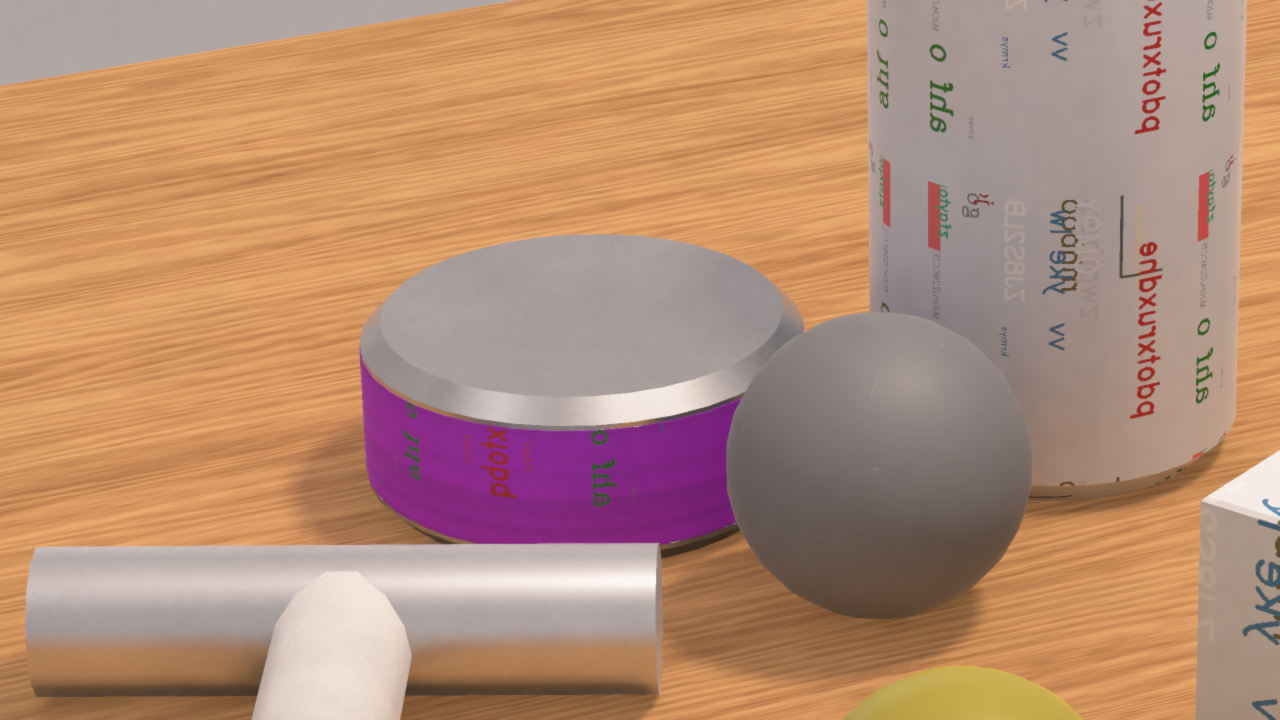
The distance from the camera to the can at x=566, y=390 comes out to 854 mm.
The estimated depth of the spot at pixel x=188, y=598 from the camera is 809 mm.
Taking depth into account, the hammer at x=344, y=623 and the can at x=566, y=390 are 82 mm apart.
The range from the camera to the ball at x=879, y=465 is 810 mm.
